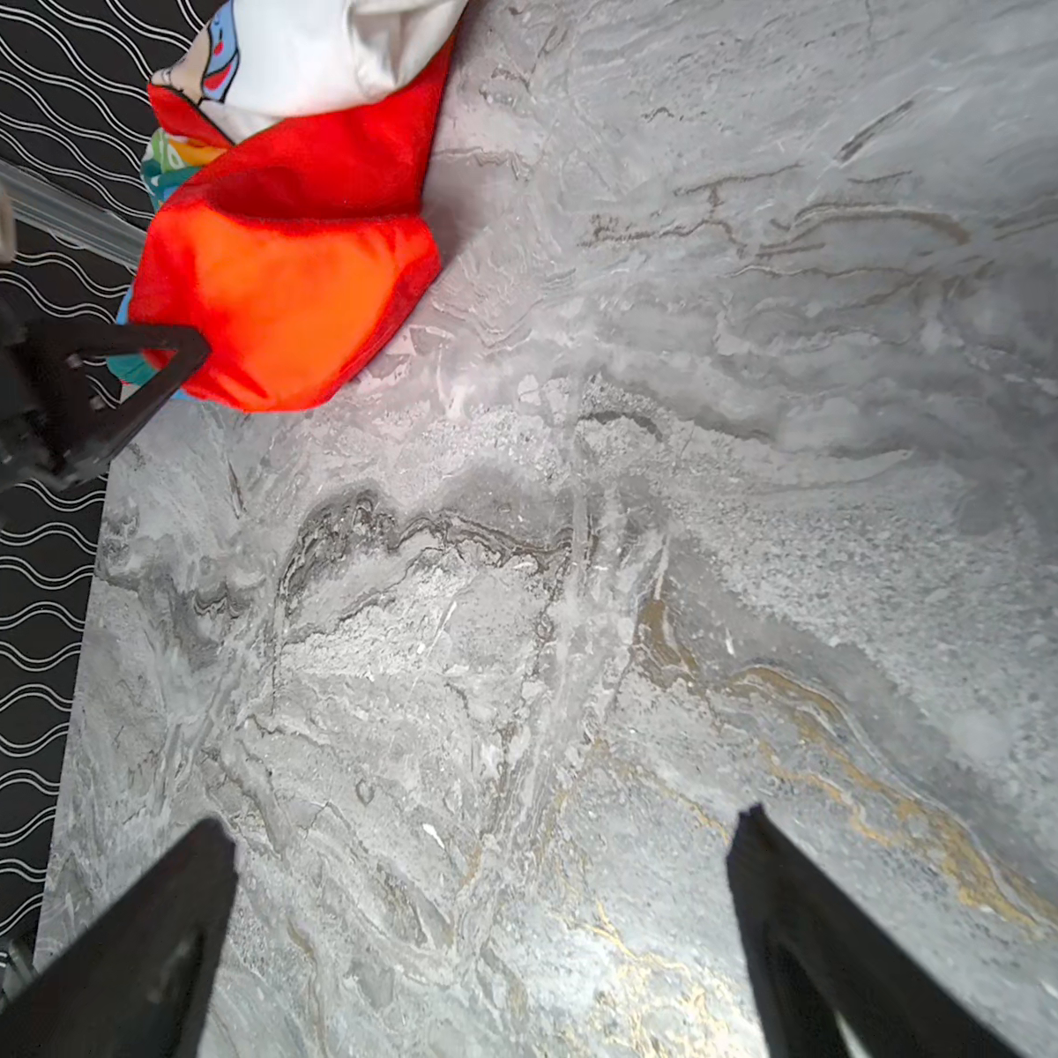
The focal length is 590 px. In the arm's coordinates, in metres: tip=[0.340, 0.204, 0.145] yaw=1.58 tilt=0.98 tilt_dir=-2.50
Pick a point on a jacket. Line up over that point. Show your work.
Jacket: at (296, 302)
Where the gripper would land: (745, 763)
Gap right in the image ≈ -0.184 m
Gap up in the image ≈ 0.208 m
Image right, in the arm's axes = (cos(yaw), sin(yaw)) = (cos(1.58), sin(1.58)) = (-0.009, 1.000)
Image up, in the arm's axes = (-sin(yaw), cos(yaw)) = (-1.000, -0.009)
Move = gap right × image right + gap up × image up = -0.184 × (-0.009, 1.000) + 0.208 × (-1.000, -0.009) = (-0.206, -0.186) m
Target = tip + move = (0.340, 0.204) + (-0.206, -0.186) = (0.134, 0.018) m
Length of the move = √((-0.206)² + (-0.186)²) = 0.278 m
Lined up already (within 0.02 m)? 0.278 ≥ 0.02, so no
